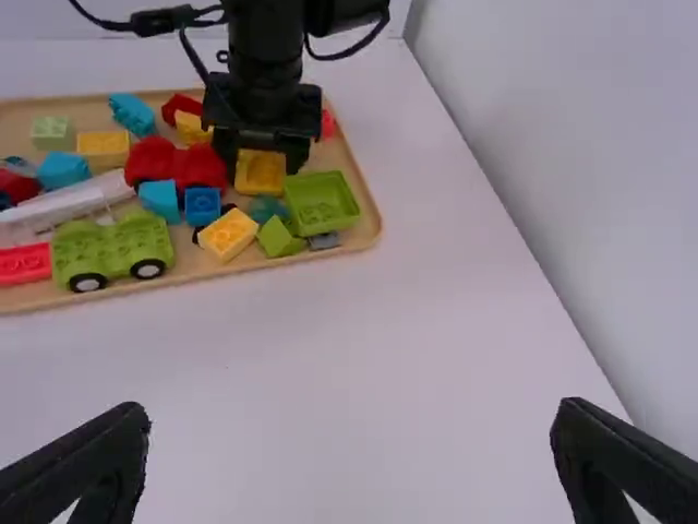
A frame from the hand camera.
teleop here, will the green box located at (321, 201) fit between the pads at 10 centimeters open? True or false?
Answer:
true
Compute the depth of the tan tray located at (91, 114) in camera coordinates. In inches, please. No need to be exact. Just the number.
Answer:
19
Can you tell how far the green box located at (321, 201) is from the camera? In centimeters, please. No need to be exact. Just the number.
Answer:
43
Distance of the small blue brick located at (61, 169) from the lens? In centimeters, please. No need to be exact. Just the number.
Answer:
40
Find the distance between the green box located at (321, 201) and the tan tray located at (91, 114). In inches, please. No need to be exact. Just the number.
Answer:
11
